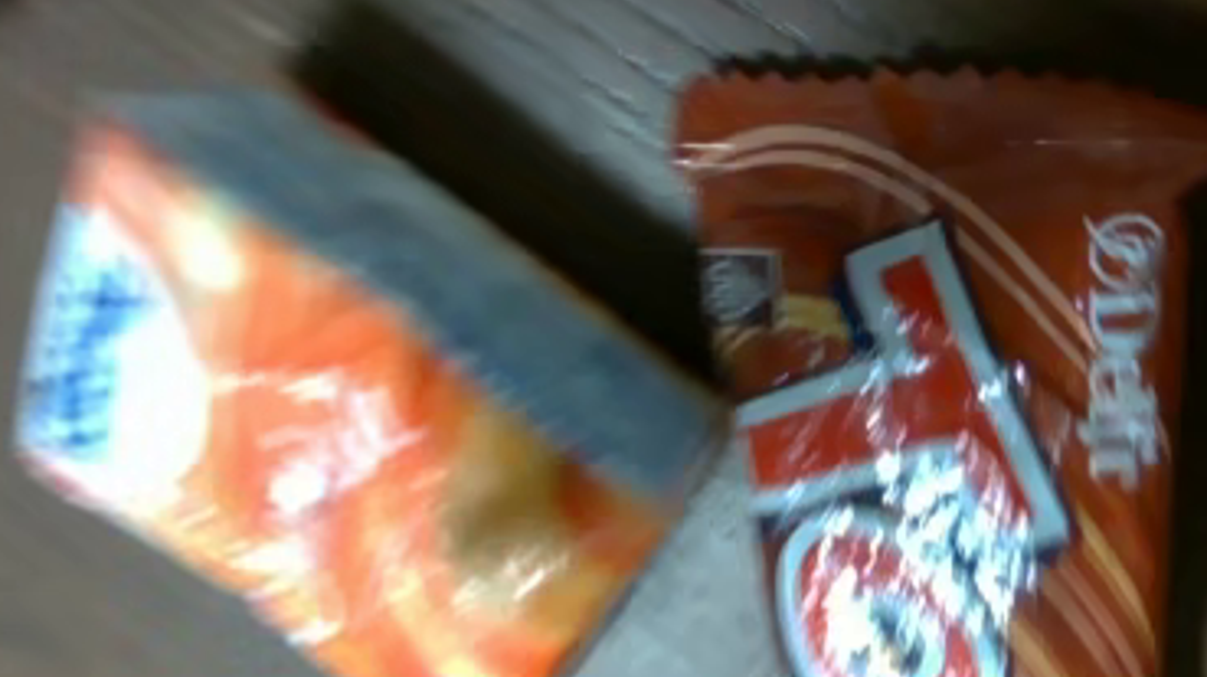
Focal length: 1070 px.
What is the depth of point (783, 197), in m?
0.104
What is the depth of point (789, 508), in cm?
11.0
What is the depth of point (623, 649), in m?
0.152
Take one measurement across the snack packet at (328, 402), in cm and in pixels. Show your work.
Actual span ≈ 5.5 cm
Opposite edges: (209, 576), (463, 207)
Span in the image = √((463 - 209)² + (576 - 207)²) = 448 px
